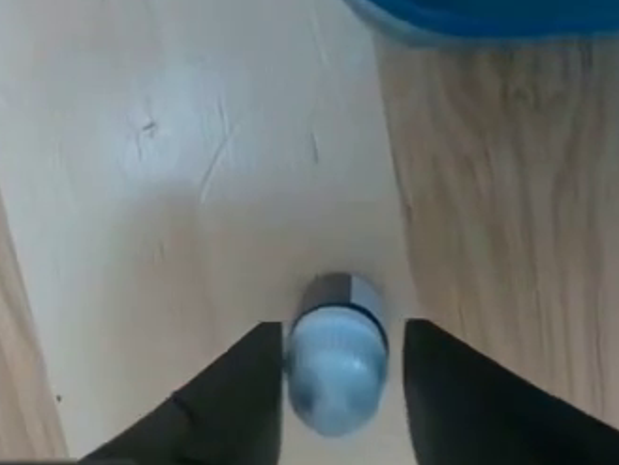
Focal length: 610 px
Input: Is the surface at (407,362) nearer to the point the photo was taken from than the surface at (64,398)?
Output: Yes.
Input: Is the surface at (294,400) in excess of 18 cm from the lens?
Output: No.
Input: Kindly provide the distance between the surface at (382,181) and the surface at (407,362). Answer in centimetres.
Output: Roughly 4.6 cm.
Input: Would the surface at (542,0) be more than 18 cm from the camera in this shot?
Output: No.
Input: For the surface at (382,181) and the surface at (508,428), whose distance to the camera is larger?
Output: The surface at (382,181).
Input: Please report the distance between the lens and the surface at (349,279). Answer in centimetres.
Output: Roughly 13.2 cm.
